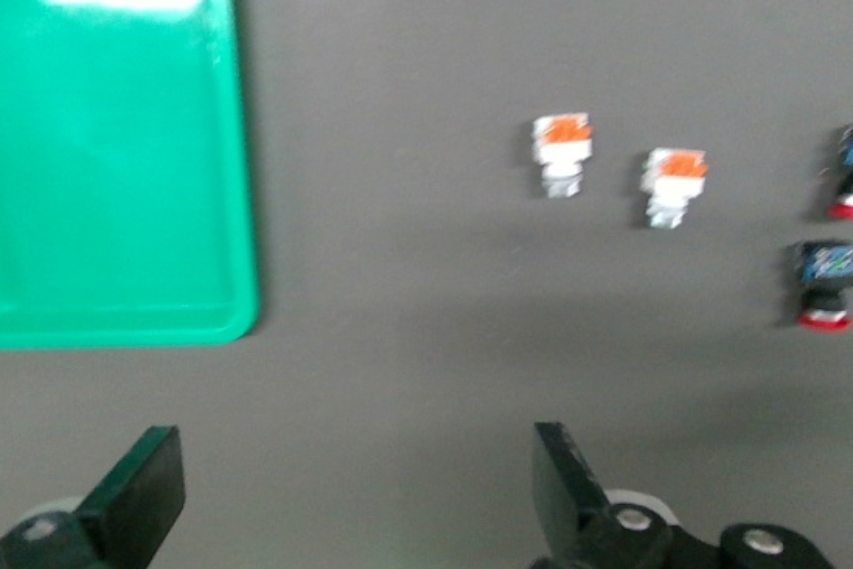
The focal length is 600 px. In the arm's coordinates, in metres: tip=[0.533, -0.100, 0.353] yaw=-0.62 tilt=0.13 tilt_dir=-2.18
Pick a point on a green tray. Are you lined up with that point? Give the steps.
Green tray: at (83, 137)
Going straight down, the gripper lands at: (384, 216)
Gap right in the picture ~ -0.248 m
Gap up in the picture ~ 0.074 m
Picture right, in the arm's axes = (cos(yaw), sin(yaw)) = (cos(-0.62), sin(-0.62)) = (0.814, -0.581)
Picture up, in the arm's axes = (-sin(yaw), cos(yaw)) = (0.581, 0.814)
Move = gap right * picture right + gap up * picture up = -0.248 * (0.814, -0.581) + 0.074 * (0.581, 0.814) = (-0.159, 0.204) m
Target = tip + move = (0.533, -0.100) + (-0.159, 0.204) = (0.374, 0.104) m
Length of the move = sqrt((-0.159)**2 + 0.204**2) = 0.259 m
Lined up (within 0.02 m)? 0.259 >= 0.02, so no
